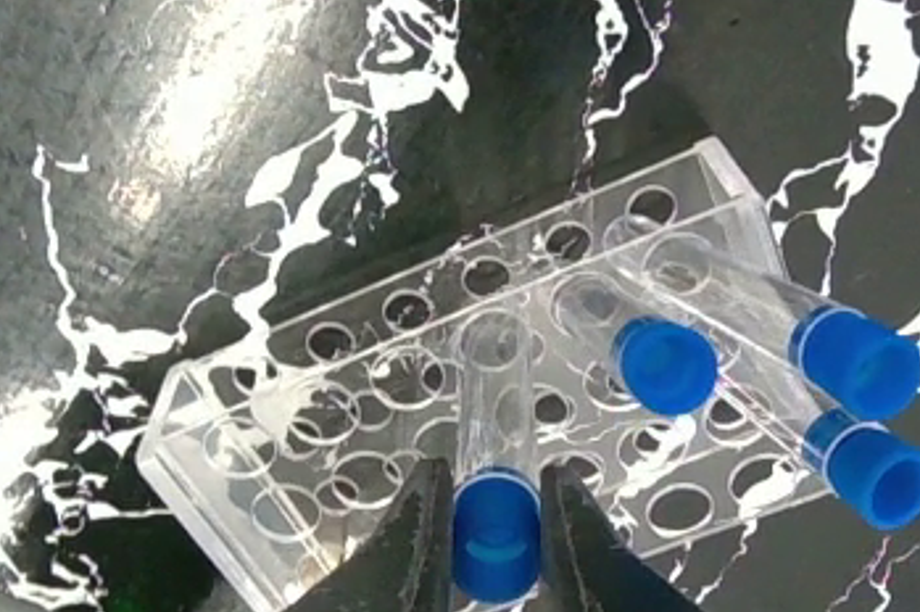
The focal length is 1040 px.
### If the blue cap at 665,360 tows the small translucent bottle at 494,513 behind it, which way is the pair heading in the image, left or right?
Right.

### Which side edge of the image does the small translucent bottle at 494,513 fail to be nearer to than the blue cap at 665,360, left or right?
Right.

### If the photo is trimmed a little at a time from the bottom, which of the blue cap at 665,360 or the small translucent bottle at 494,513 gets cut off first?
The small translucent bottle.

